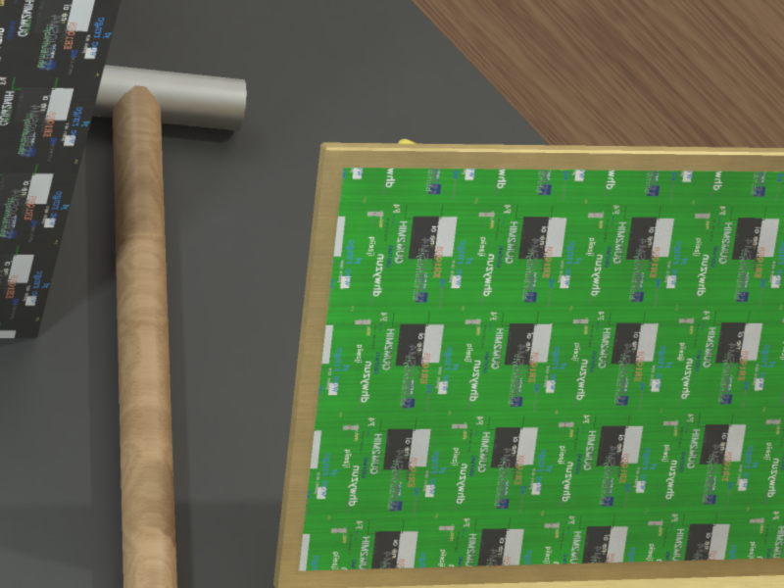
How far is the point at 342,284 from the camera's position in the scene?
1493 mm

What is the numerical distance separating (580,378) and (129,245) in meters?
0.243

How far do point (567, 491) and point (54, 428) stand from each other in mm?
246

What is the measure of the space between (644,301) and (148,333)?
243mm

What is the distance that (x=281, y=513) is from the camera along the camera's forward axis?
5.044ft

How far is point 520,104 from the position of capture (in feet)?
8.950

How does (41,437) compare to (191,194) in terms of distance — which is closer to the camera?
(41,437)

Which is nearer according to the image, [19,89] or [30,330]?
[19,89]

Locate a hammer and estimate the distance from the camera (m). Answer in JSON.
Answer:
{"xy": [146, 295], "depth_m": 1.617}

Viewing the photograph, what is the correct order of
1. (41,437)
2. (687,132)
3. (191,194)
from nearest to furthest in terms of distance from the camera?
(41,437), (191,194), (687,132)

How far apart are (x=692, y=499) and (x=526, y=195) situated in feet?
0.608

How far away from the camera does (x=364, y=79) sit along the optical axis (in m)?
1.775

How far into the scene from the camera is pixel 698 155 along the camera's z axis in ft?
4.978

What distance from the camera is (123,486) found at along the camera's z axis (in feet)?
5.101

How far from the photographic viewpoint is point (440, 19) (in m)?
2.767

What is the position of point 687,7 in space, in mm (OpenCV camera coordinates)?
(252, -245, 2845)

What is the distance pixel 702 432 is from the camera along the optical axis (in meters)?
1.574

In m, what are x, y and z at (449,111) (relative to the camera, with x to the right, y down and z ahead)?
(0.031, -0.097, 1.776)
